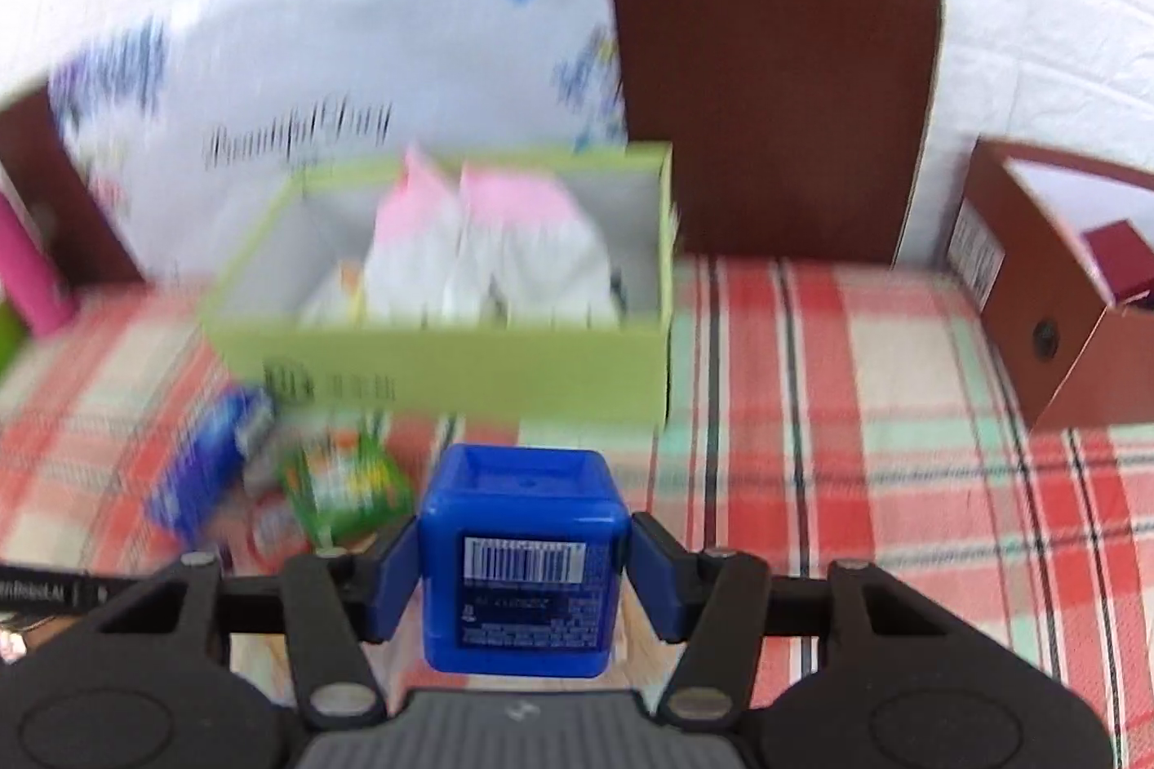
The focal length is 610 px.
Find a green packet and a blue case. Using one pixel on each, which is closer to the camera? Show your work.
Green packet: pixel (344, 484), depth ≈ 31.8 cm
Blue case: pixel (521, 532), depth ≈ 12.0 cm
Comparison: 12.0 < 31.8
Closer: blue case
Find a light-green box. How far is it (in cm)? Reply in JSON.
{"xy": [494, 370], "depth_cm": 31.7}
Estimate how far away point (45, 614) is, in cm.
15.1
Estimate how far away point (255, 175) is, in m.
0.435
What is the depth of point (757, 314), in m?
0.378
